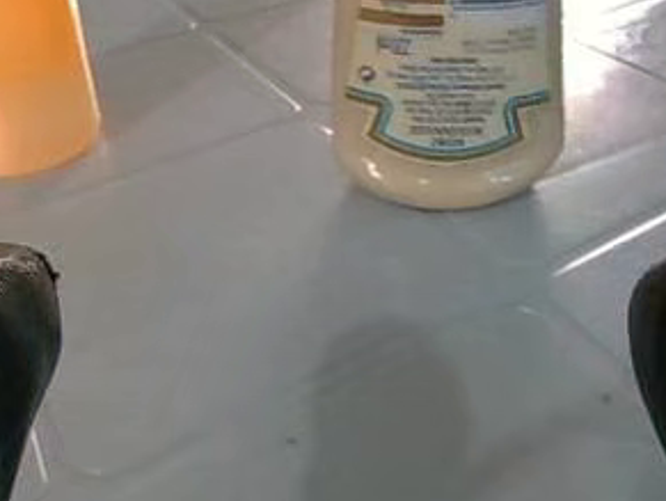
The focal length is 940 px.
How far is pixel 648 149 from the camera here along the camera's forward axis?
27.6cm

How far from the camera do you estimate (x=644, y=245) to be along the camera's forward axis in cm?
23.2

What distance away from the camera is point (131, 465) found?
178mm

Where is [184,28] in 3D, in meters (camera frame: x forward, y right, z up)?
(0.402, -0.065, 0.096)

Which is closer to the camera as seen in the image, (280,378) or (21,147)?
(280,378)

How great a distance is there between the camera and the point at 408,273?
229mm

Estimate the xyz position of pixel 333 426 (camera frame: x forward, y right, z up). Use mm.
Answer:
(184, 0, -35)

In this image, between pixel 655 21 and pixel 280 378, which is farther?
pixel 655 21

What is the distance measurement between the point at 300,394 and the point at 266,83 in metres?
0.175

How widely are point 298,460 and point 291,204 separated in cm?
10.1

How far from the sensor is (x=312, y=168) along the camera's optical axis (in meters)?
0.281

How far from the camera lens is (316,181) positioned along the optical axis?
0.896 feet

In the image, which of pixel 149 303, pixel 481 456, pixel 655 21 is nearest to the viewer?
pixel 481 456

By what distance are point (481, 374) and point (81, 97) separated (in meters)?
0.162

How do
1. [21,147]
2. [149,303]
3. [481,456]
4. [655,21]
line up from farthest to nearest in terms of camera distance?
[655,21] → [21,147] → [149,303] → [481,456]

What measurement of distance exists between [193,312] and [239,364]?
0.94 inches

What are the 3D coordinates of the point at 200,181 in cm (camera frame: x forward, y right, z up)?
(27.9, -4.0, 2.1)

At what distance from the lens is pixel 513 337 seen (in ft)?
0.674

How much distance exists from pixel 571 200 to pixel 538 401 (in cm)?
8.2

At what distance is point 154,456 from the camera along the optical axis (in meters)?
0.180

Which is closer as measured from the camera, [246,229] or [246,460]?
[246,460]

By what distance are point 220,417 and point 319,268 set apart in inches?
2.26

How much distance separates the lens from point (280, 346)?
207 millimetres
